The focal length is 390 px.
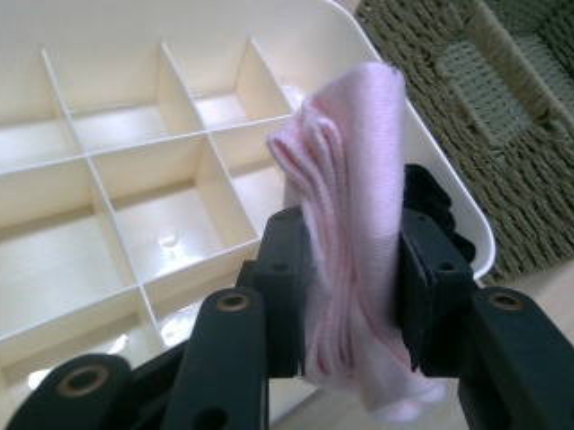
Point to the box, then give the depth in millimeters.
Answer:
[99, 189], 171 millimeters

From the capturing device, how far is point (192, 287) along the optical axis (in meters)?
0.206

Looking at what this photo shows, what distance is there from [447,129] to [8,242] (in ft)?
0.922

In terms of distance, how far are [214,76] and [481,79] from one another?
12.67 inches

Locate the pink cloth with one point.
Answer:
(347, 235)

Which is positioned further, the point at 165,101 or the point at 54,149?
the point at 165,101

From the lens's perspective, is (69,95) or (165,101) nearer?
(69,95)

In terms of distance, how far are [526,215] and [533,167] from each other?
0.034m

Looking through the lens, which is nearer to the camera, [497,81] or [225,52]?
[225,52]

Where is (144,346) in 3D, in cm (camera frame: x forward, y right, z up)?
(19.1, -6.9, -6.4)

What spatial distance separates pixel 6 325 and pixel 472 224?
0.236 metres

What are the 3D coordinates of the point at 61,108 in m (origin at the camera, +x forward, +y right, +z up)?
(0.187, -0.105, 0.050)

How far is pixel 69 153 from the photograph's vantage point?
0.219 metres

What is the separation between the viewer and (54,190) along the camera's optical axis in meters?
0.184

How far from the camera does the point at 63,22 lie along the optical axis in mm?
183

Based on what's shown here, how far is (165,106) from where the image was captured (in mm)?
240

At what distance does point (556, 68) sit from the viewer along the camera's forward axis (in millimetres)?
513

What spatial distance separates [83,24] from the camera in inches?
7.39

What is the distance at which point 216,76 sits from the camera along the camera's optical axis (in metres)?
0.259
